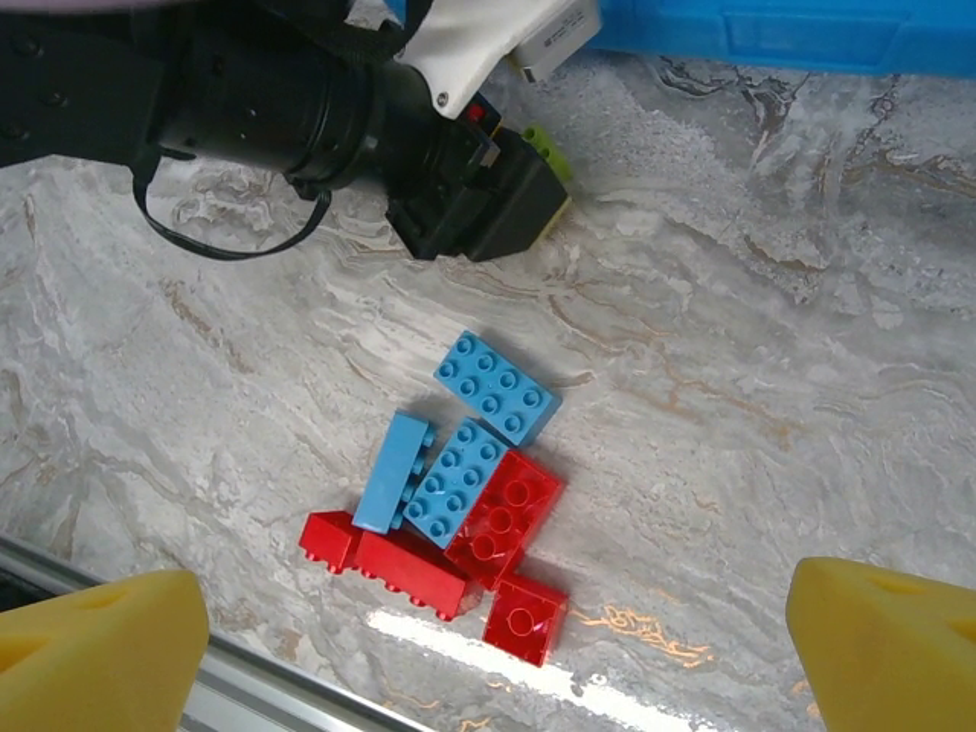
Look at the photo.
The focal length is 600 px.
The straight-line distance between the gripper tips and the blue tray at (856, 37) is 28.5 cm.
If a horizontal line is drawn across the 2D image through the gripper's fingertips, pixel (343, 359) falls above it.
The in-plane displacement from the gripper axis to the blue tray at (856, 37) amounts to 15.7 cm right and 9.2 cm up.
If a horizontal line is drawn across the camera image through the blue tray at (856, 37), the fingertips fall below it.
